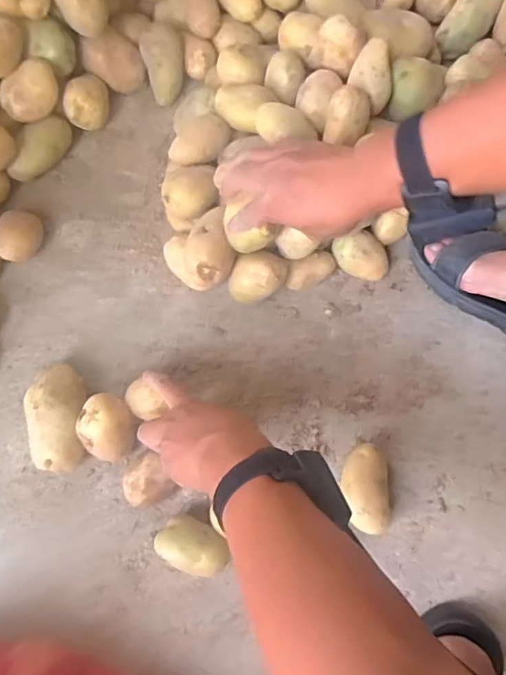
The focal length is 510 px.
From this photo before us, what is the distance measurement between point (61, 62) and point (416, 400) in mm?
583

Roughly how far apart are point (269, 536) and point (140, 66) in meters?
0.637

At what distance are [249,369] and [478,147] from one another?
350 mm

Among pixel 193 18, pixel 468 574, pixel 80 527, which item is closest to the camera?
pixel 468 574

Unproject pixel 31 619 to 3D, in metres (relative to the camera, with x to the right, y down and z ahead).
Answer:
(-0.222, 0.286, 0.536)

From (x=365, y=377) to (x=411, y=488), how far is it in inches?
5.12

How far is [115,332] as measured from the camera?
628mm

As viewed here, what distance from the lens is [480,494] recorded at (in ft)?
1.750

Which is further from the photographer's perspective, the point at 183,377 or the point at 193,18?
the point at 193,18

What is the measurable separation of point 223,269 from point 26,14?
37.2 centimetres

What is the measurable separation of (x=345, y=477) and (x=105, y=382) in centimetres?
29.1

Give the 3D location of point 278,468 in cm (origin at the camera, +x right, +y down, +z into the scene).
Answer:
(1.9, 9.5, 37.0)

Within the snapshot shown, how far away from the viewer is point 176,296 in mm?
634

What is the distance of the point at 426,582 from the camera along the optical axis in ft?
1.678

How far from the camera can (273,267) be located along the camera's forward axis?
22.08 inches

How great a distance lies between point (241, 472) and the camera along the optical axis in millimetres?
372

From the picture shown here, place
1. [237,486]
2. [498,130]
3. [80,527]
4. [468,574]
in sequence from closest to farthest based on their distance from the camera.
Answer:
[498,130] → [237,486] → [468,574] → [80,527]

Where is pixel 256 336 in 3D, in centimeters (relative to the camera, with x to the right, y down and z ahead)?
(0.5, -0.1, 60.9)

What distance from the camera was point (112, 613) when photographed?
20.82 inches

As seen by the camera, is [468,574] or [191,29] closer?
[468,574]

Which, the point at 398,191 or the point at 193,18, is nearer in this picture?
the point at 398,191

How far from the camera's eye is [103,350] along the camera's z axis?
622mm

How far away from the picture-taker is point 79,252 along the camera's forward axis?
0.662 meters
